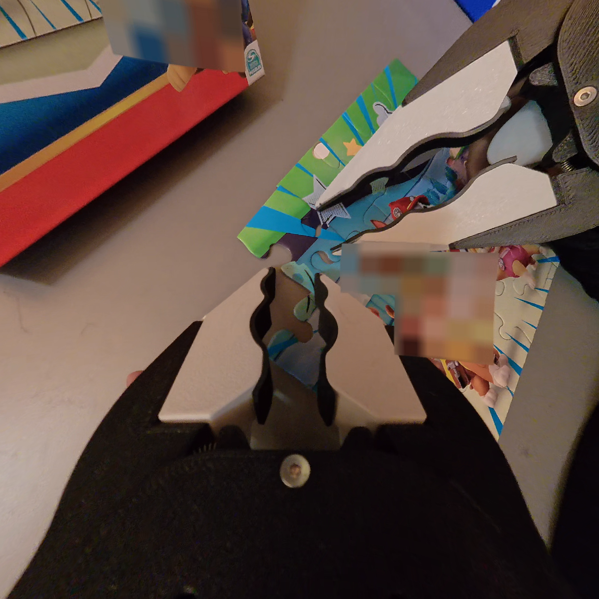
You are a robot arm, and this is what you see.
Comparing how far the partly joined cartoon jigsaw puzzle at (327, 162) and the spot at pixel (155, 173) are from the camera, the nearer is the spot at pixel (155, 173).
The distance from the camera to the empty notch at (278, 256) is 16 cm.
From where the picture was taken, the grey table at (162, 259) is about 14 cm away.
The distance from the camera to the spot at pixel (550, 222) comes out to 11 cm.
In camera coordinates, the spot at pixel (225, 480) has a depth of 5 cm.
